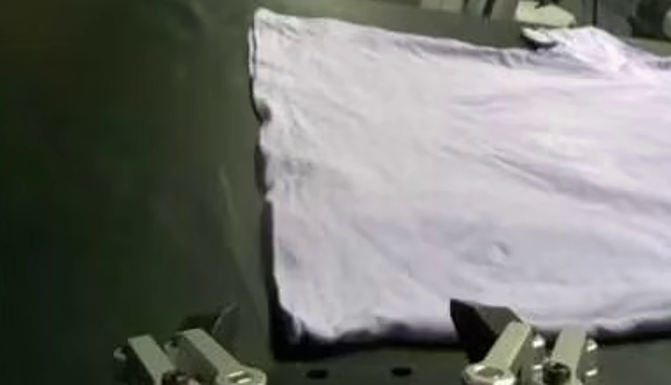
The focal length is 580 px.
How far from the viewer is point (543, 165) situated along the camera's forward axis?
1.429 ft

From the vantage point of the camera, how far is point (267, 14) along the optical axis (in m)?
0.574

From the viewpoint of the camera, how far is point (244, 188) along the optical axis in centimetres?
34.3

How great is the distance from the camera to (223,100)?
425 millimetres

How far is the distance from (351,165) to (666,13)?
2142mm

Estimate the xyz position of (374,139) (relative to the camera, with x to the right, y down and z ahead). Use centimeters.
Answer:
(2.8, -3.9, 41.9)

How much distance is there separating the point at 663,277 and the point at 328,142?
0.224 meters

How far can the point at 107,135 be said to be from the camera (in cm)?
36.1

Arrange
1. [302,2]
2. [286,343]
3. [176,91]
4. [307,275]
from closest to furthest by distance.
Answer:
1. [286,343]
2. [307,275]
3. [176,91]
4. [302,2]

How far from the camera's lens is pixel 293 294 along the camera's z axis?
0.275 meters

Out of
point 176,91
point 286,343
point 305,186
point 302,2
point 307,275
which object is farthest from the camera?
point 302,2

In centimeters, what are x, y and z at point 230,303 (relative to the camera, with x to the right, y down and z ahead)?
(-4.9, 5.2, 26.9)

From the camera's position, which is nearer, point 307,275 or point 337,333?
point 337,333

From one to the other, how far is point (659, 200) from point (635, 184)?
2.1 centimetres

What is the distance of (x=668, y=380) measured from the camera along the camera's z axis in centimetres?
28.3

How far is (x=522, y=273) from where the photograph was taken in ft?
1.071

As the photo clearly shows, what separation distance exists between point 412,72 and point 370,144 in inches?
5.73

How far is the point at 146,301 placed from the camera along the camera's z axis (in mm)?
260

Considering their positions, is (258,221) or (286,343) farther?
(258,221)

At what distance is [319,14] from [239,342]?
437mm

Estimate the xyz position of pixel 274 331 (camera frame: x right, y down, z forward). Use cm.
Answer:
(-2.8, 6.3, 26.1)

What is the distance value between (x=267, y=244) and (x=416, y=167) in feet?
0.450

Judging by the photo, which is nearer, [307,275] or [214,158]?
[307,275]
